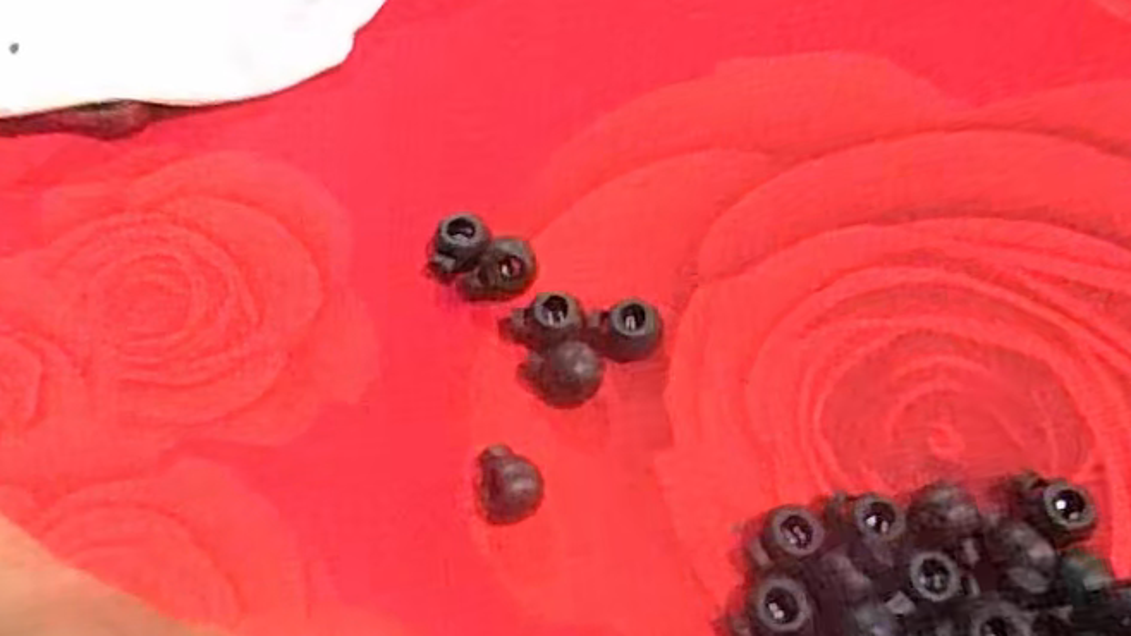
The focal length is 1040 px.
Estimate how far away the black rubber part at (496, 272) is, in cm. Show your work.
Edge pixels: (459, 276), (535, 276)
Actual size ≈ 2.1 cm
Apparent size = 535 - 459 = 76 px
Distance = focal length × actual size / apparent size = 1040 × 2.1 / 76 = 28.7 cm
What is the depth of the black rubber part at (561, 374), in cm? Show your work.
Edge pixels: (517, 373), (604, 373)
Actual size ≈ 2.2 cm
Apparent size = 604 - 517 = 87 px
Distance = focal length × actual size / apparent size = 1040 × 2.2 / 87 = 26.3 cm
